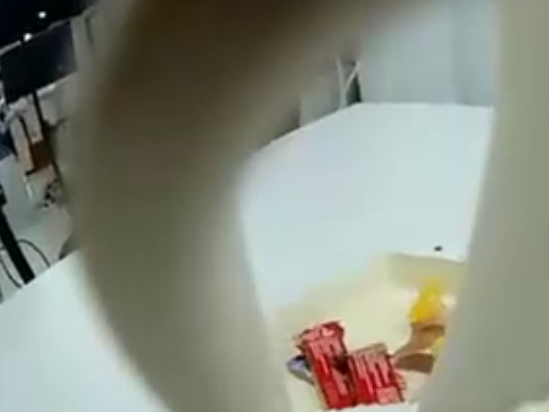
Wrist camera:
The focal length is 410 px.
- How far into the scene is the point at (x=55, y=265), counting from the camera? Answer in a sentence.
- The depth of the point at (x=55, y=265) is 59.9 cm.
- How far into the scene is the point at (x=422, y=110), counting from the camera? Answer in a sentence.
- The depth of the point at (x=422, y=110) is 90.2 cm.
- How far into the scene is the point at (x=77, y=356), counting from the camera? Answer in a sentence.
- The depth of the point at (x=77, y=356) is 37.8 cm.
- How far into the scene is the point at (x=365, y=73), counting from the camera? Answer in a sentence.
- The depth of the point at (x=365, y=73) is 253.4 cm.
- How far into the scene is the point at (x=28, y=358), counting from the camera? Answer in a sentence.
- The depth of the point at (x=28, y=358) is 39.2 cm.
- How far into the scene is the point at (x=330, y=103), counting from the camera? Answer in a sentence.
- The depth of the point at (x=330, y=103) is 247.2 cm.
